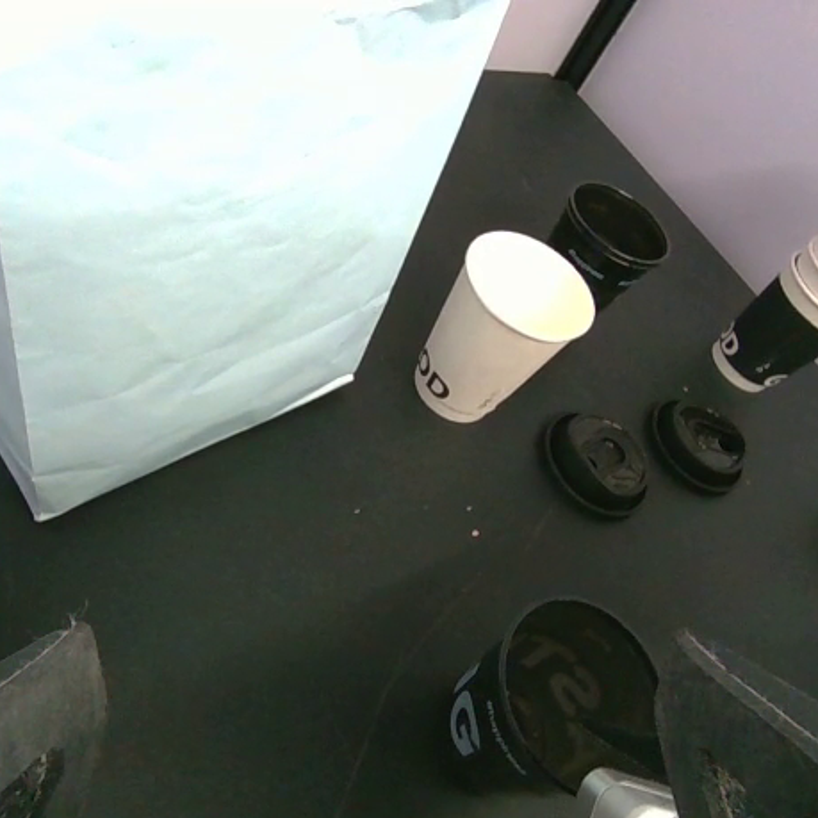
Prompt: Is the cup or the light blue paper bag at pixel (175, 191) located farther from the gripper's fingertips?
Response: The cup.

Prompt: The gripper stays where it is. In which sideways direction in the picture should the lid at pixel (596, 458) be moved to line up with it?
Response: Left.

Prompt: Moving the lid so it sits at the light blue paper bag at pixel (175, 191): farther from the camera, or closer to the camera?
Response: Closer.

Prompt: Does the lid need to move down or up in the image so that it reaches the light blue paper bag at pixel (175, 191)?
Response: Up.

